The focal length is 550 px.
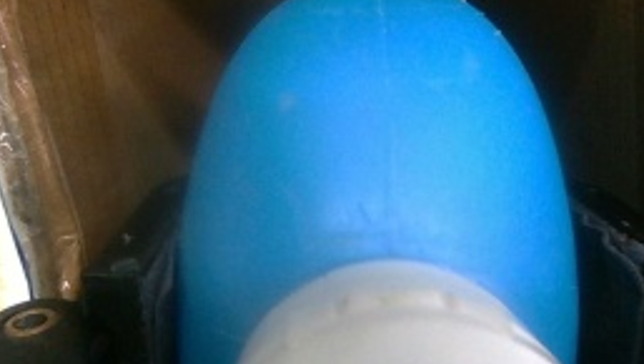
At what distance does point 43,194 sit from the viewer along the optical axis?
0.075m

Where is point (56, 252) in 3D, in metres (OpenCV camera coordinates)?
(-0.032, 0.008, 0.065)

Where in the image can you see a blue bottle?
(379, 161)

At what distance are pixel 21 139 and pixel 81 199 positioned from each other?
0.041 feet

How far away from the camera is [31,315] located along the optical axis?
68mm

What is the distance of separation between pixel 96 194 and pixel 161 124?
0.029 meters

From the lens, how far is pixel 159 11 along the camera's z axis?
0.406 feet

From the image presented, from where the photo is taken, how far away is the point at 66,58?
82 millimetres

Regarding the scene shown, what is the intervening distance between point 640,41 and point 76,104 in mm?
93

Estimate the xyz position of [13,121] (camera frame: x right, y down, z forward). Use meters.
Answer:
(-0.040, -0.008, 0.071)

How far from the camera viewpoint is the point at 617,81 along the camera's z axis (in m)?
0.100

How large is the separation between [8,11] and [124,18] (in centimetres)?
3.6

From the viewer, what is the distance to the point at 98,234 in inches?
2.89

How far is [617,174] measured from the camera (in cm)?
8.7

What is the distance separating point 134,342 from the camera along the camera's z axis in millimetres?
72
